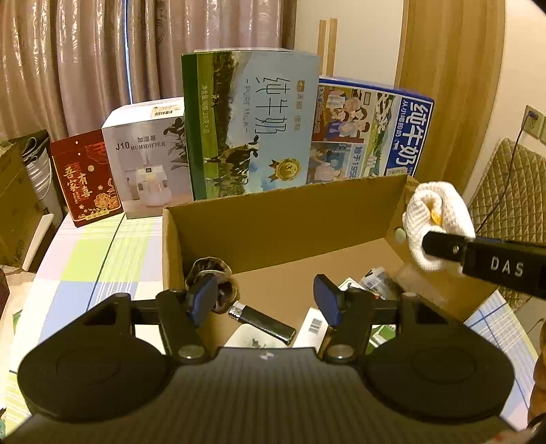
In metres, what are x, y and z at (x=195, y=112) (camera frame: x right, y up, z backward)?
(-0.104, 0.150, -0.337)

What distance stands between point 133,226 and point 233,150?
0.222m

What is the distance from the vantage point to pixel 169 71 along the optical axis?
1.035 meters

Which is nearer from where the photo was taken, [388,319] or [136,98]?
[388,319]

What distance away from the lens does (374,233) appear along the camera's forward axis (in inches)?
15.62

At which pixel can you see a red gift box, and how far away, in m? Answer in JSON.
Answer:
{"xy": [85, 178], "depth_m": 0.356}

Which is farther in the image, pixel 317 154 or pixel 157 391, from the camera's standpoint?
pixel 317 154

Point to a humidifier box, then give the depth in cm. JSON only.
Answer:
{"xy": [147, 157], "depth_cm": 36.1}

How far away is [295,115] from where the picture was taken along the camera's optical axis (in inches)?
14.78

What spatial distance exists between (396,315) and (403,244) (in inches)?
13.13

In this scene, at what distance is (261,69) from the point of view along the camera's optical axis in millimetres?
317

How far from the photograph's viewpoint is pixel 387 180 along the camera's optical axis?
1.063ft

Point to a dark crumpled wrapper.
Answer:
(214, 270)

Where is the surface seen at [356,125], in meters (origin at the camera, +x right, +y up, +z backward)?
(0.170, 0.173, -0.442)

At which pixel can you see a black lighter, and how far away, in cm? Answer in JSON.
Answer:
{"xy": [263, 321], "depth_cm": 27.8}

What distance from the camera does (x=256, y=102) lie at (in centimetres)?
34.8

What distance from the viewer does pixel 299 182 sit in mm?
463

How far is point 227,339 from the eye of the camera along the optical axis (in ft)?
0.883

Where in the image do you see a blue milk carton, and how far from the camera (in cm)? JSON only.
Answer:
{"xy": [372, 133], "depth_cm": 45.4}

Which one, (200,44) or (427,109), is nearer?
(427,109)

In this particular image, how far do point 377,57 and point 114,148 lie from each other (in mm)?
640

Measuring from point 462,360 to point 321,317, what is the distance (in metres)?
0.223

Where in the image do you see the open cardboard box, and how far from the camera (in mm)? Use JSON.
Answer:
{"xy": [283, 222], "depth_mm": 311}
